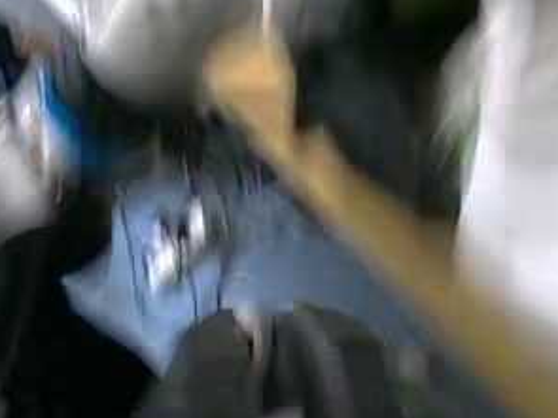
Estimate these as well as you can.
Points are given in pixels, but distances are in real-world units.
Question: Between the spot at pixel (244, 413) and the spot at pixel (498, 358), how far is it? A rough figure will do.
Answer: About 30 cm apart.

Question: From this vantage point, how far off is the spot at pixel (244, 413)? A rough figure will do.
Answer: The depth is 7 cm.

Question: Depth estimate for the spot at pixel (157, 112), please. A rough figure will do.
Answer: It's roughly 34 cm from the lens.

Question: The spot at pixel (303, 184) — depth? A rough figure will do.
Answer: 49 cm.

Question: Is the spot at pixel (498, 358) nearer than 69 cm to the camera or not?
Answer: yes

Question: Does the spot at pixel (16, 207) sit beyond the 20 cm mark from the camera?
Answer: yes

